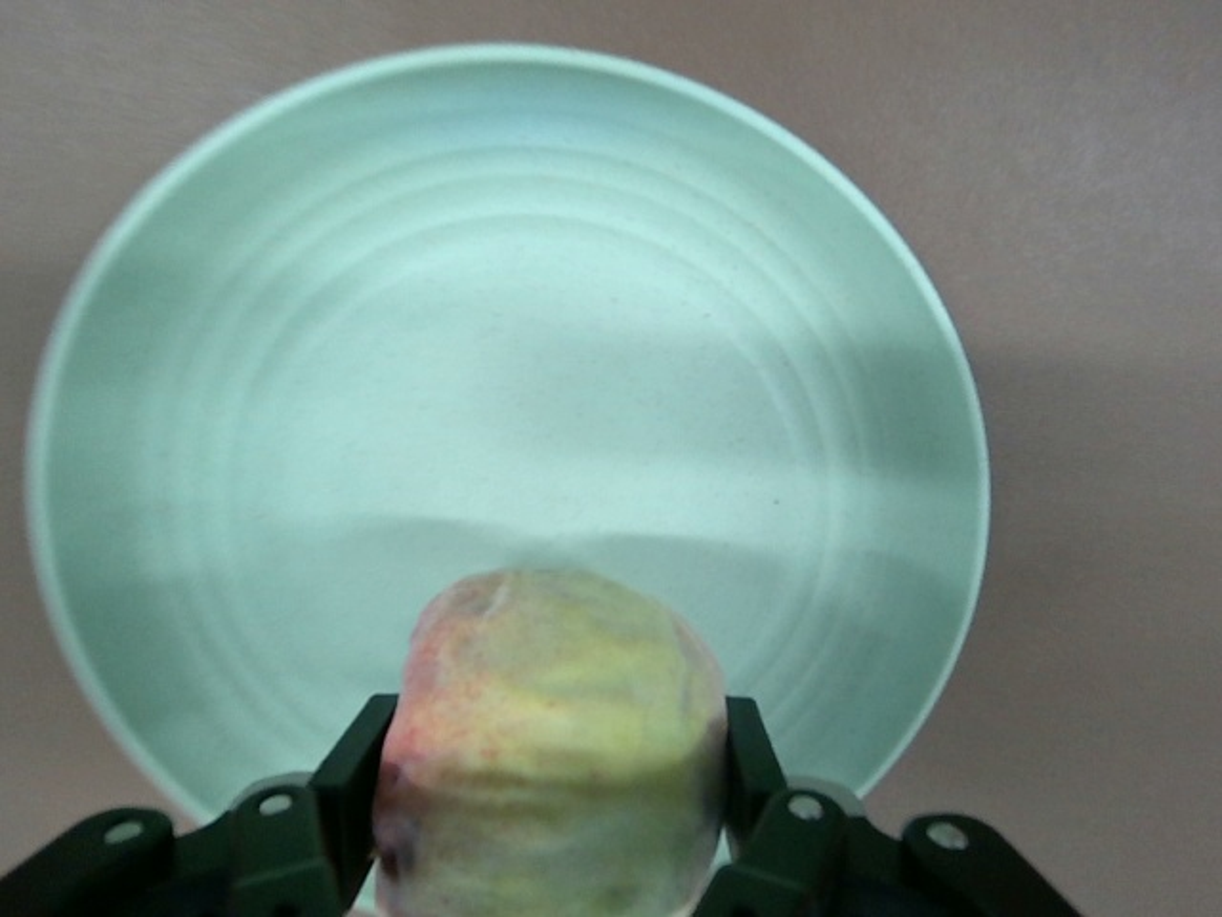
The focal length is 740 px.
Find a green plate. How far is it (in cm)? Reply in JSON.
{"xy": [482, 306], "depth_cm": 18.3}
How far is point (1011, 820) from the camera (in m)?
0.24
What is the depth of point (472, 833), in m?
0.12
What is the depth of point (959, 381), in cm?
17.1
